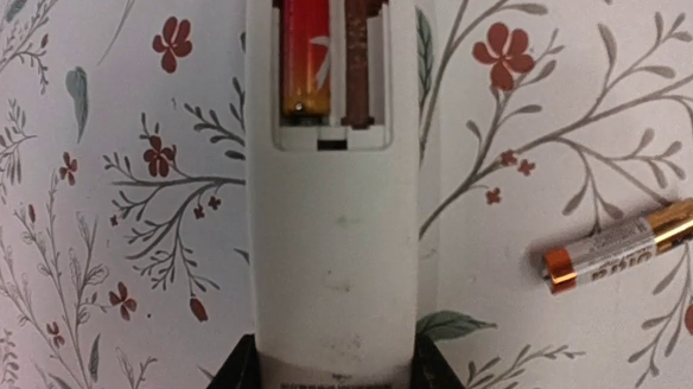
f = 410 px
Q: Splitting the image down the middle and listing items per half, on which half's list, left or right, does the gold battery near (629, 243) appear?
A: right
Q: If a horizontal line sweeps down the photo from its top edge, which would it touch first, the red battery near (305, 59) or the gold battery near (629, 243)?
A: the red battery
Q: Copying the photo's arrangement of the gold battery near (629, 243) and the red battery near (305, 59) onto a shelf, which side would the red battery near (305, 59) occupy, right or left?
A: left
